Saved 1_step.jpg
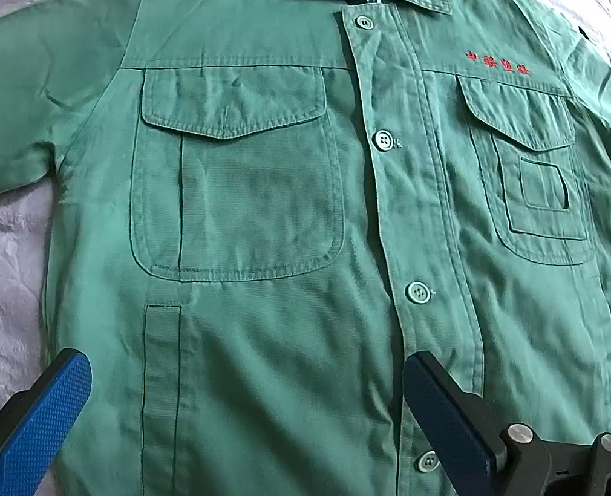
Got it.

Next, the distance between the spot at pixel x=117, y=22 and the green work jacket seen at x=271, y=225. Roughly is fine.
8 inches.
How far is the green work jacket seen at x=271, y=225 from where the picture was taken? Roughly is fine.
9 inches.
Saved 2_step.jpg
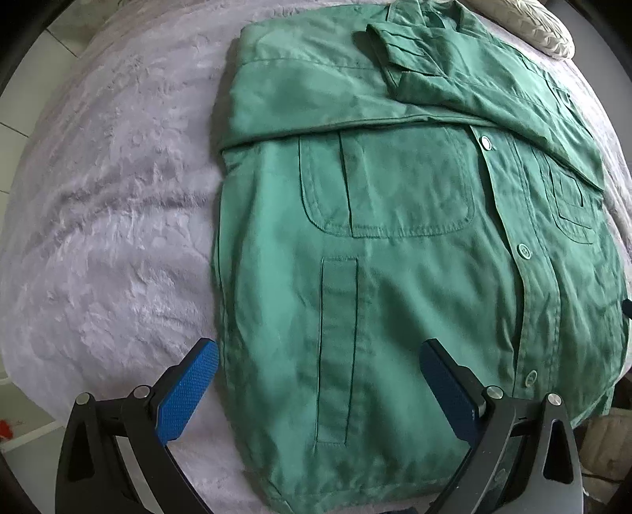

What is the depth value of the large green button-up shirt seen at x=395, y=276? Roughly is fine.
6 inches.
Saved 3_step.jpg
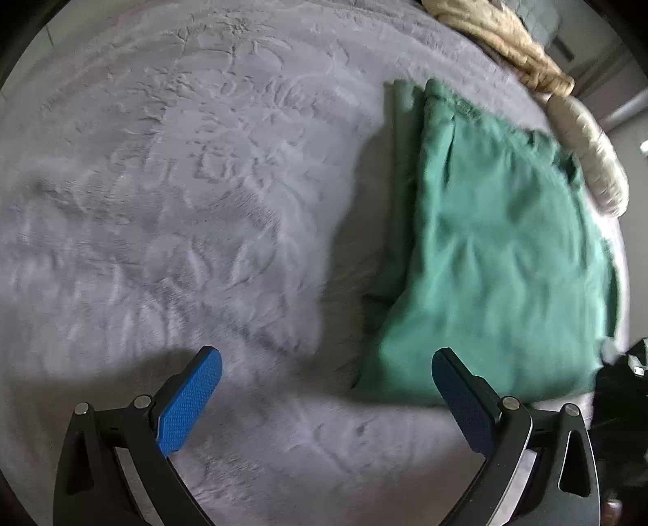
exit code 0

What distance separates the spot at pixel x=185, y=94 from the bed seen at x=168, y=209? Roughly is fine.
4 inches.
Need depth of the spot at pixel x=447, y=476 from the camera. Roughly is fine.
5 inches.
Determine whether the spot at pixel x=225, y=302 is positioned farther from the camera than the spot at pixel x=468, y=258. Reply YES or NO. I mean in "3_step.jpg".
NO.
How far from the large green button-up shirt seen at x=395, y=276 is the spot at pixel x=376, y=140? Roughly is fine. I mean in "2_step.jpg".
4 inches.
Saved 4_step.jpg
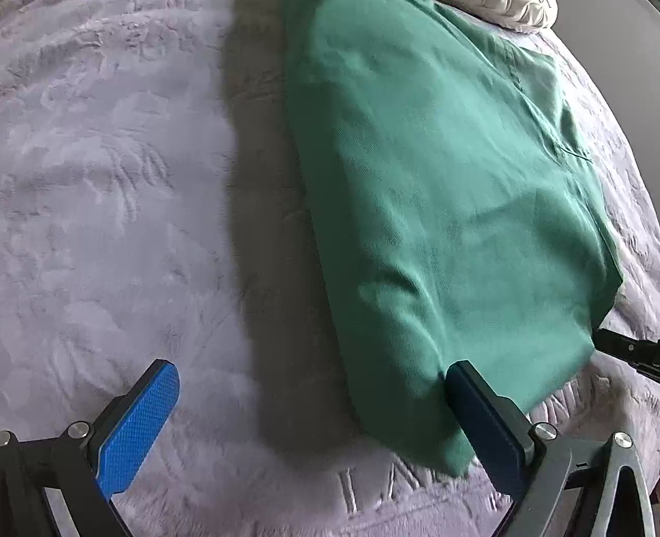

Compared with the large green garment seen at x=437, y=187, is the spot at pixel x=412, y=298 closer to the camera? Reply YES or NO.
YES.
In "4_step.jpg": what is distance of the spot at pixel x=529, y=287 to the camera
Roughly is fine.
6 inches.
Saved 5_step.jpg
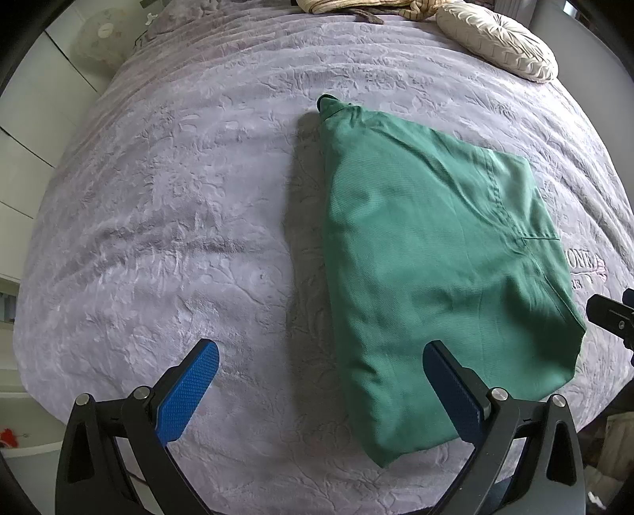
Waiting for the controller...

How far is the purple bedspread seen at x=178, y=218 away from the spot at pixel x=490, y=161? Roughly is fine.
14 inches.
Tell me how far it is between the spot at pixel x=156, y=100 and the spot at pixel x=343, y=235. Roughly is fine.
21 inches.
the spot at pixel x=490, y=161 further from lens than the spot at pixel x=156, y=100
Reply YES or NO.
NO.
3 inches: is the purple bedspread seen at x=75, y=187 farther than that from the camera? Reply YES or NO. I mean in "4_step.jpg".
YES.
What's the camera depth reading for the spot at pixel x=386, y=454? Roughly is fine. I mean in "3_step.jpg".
5 inches.
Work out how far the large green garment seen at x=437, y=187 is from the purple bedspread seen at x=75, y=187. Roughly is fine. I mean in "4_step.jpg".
7 inches.
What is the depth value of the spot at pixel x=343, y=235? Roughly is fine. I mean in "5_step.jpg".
8 inches.
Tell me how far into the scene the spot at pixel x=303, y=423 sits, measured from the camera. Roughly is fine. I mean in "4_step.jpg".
5 inches.
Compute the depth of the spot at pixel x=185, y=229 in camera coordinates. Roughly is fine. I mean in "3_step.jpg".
5 inches.
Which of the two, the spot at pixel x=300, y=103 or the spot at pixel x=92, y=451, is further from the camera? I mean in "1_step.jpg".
The spot at pixel x=300, y=103.
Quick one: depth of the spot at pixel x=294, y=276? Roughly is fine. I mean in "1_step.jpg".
9 inches.
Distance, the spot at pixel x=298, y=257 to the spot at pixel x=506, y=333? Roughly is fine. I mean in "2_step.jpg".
7 inches.
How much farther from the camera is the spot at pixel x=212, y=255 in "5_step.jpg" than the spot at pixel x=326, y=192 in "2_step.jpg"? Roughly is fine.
3 inches.
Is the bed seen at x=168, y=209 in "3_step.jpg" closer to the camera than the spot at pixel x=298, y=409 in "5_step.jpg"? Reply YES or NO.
YES.
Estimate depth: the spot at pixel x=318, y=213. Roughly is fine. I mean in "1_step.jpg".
9 inches.
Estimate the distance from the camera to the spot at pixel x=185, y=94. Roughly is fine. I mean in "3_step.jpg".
6 inches.
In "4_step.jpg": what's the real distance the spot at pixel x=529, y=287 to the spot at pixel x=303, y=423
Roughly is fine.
5 inches.
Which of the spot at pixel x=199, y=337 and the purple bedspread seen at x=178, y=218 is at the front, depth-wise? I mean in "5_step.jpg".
The spot at pixel x=199, y=337.
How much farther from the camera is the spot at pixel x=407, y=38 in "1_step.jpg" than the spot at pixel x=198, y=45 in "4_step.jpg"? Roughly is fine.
4 inches.
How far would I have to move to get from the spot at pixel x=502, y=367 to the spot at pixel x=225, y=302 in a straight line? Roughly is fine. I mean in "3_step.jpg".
8 inches.
